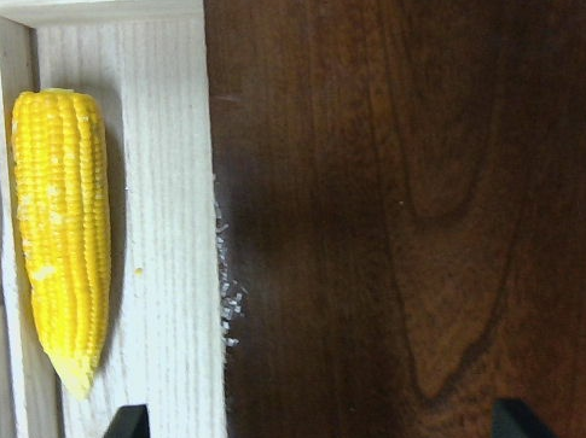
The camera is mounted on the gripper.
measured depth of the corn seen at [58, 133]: 12.8 in
